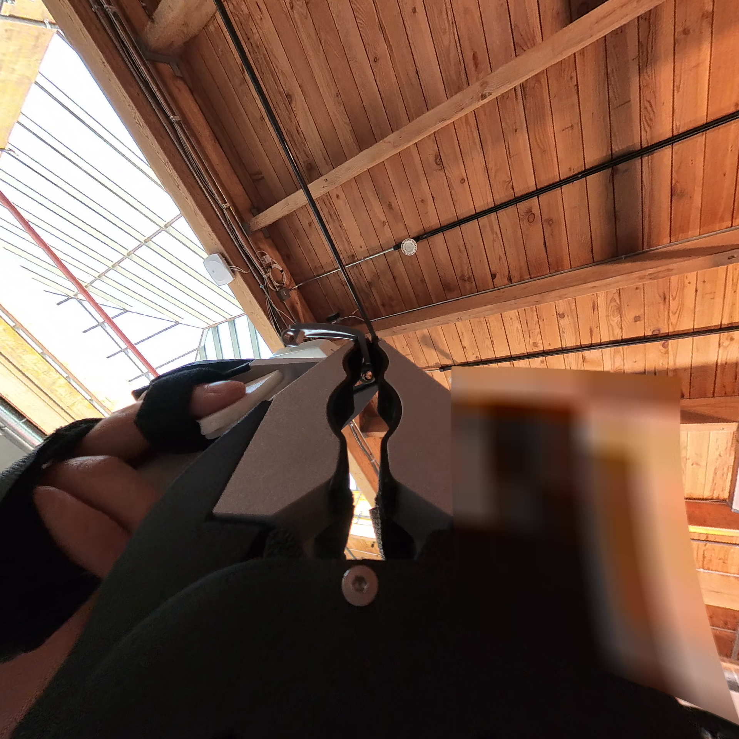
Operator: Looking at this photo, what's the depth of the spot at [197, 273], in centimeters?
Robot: 498.8 centimeters
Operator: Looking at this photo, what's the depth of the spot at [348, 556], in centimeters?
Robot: 401.2 centimeters
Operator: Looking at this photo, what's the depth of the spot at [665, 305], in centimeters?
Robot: 212.2 centimeters
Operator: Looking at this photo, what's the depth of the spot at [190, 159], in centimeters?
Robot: 235.0 centimeters
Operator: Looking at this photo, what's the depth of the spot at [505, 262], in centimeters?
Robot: 233.2 centimeters
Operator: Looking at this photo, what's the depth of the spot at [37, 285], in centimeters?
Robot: 498.9 centimeters
